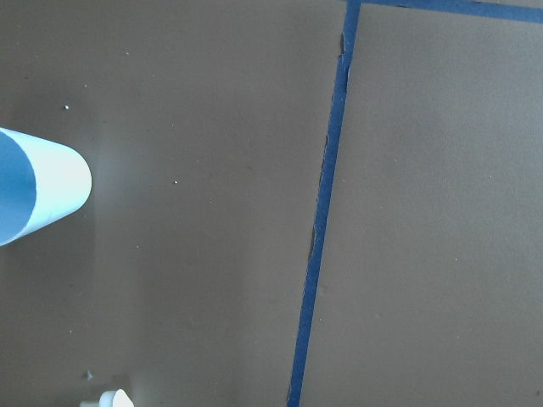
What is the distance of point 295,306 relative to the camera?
32.0 cm

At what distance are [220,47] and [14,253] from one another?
0.24 metres

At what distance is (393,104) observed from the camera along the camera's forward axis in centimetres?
29.8

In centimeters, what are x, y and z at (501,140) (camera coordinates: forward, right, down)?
(29.5, 17.3, -4.7)

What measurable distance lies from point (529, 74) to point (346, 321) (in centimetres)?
23.4

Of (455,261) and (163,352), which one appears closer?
(455,261)

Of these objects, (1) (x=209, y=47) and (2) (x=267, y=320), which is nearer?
(1) (x=209, y=47)

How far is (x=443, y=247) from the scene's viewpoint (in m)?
0.31

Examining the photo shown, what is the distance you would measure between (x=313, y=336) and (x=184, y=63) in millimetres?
241

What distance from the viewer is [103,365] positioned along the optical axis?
336 mm

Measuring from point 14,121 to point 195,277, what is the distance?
195 millimetres

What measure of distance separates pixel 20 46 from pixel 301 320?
0.32 meters

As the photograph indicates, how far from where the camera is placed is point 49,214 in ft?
0.85

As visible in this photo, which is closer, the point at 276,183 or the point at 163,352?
the point at 276,183

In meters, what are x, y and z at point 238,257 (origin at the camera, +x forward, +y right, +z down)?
(0.318, -0.027, 0.045)

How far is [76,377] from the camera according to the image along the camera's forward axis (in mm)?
339

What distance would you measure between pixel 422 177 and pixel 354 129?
65 millimetres

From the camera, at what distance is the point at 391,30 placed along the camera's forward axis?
0.958 feet

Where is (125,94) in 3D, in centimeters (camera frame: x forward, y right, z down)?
(31.0, -11.7, -8.5)

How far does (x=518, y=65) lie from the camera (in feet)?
0.95

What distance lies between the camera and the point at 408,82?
0.29 metres
